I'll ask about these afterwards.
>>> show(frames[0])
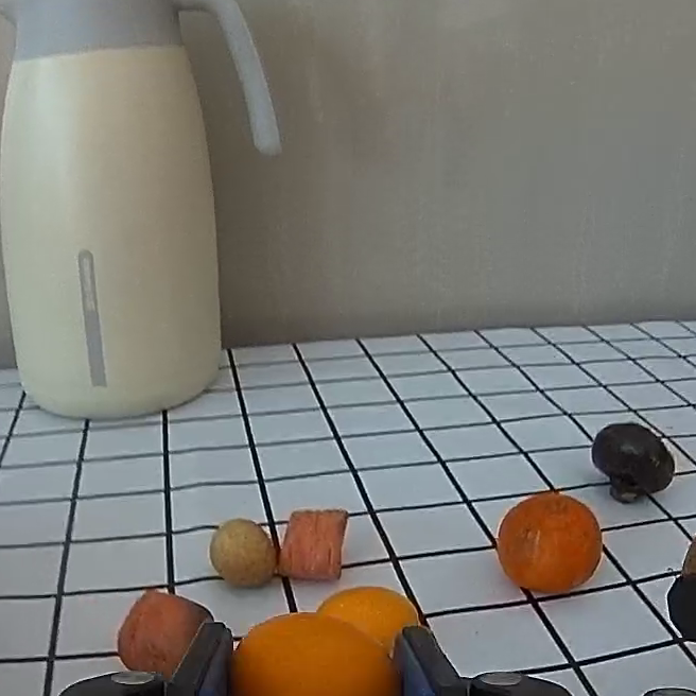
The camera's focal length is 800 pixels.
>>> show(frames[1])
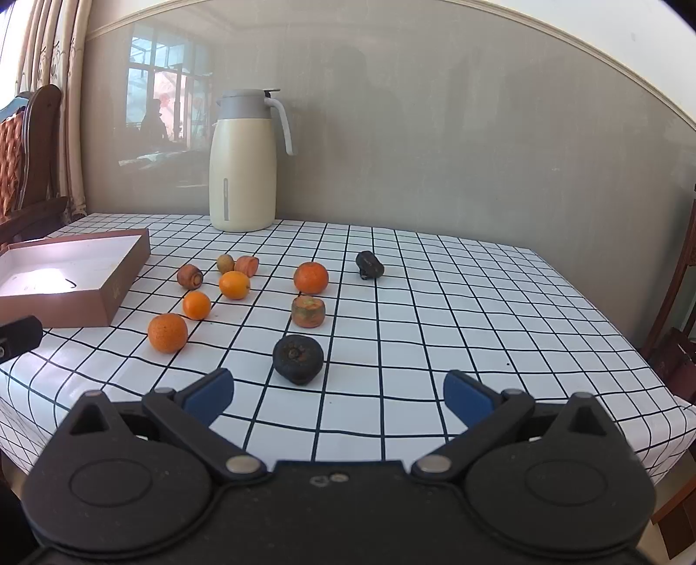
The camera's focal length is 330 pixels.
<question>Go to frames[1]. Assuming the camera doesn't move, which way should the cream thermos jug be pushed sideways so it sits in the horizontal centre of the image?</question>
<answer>Right</answer>
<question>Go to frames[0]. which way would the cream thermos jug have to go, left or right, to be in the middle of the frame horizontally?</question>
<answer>Right</answer>
